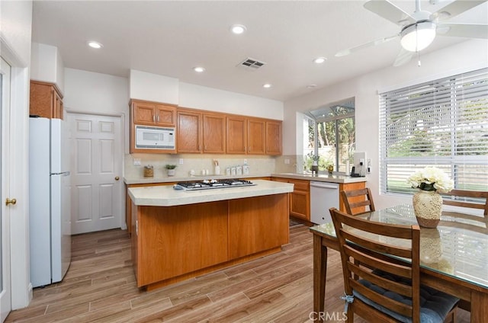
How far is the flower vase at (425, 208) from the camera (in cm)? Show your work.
Edge pixels: (427, 191), (427, 228)
True span ~ 24.3 cm
Apparent span = 228 - 191 = 37 px
Focal length ~ 220 px
Distance from the camera = focal length * true span / apparent span = 220 * 24.3 / 37 = 144.5 cm
